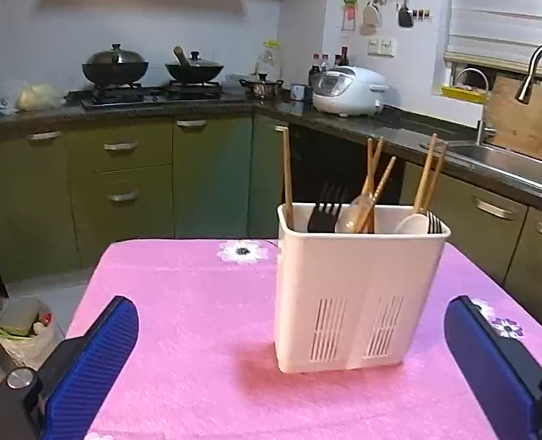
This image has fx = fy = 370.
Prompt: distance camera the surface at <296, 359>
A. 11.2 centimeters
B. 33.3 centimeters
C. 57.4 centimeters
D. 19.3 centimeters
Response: B.

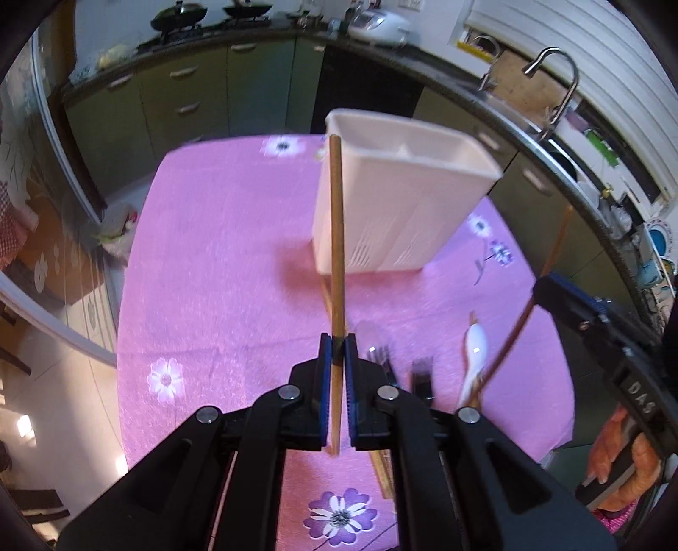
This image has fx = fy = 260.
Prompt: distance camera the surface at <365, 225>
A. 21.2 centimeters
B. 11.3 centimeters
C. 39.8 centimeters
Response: A.

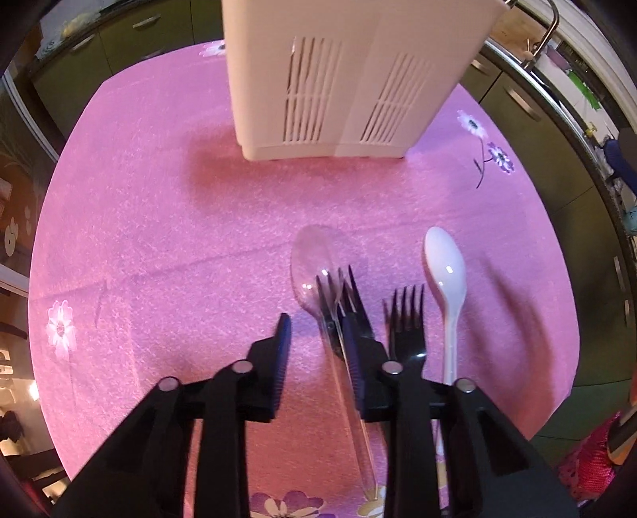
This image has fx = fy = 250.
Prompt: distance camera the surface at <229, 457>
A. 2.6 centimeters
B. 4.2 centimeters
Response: B.

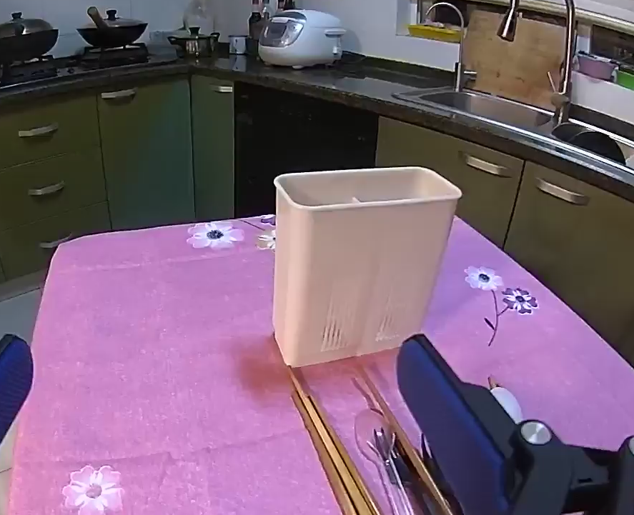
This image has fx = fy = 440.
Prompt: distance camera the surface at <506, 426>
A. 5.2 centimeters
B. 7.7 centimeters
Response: B.

